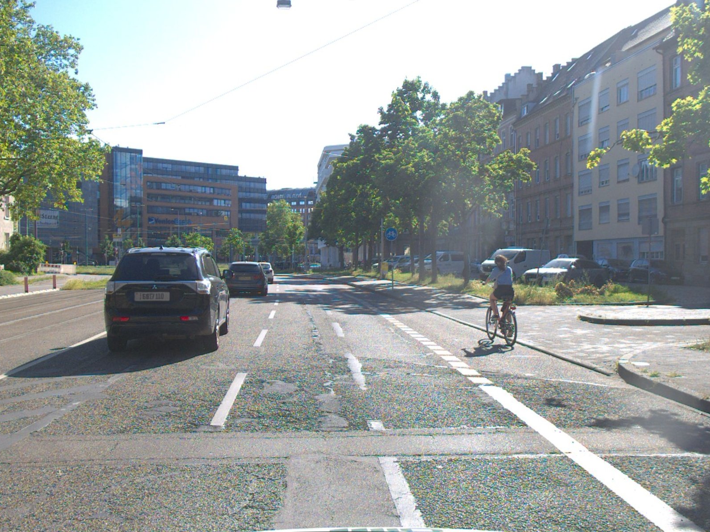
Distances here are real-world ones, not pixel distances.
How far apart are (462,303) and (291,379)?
16.1 meters

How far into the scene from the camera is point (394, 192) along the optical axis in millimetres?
38786

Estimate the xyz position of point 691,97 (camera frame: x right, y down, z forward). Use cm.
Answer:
(543, -259, 1161)

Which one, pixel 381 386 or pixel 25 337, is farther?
pixel 25 337

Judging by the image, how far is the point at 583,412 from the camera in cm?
774

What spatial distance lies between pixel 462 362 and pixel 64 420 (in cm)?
608

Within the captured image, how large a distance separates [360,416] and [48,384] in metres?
4.16

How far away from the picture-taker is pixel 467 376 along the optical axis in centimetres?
990

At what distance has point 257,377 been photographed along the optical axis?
31.8ft

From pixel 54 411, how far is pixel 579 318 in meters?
14.1

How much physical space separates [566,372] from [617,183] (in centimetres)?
4642

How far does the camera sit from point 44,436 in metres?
6.43

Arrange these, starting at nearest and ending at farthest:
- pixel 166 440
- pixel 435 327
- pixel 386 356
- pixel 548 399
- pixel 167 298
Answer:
pixel 166 440, pixel 548 399, pixel 167 298, pixel 386 356, pixel 435 327

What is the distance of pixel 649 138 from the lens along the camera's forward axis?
11.9 metres

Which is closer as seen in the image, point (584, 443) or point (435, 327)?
point (584, 443)

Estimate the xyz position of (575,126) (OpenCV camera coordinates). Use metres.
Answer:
(18.55, -11.20, 60.27)

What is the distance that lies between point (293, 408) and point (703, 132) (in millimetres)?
7869

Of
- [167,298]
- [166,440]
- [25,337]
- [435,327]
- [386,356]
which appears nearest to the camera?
[166,440]

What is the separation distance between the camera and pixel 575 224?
60.6 m

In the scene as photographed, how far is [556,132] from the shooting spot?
2551 inches

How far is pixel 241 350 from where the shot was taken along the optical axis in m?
12.0

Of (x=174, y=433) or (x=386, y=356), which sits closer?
(x=174, y=433)

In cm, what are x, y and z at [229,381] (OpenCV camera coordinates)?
(-162, 142, 924)
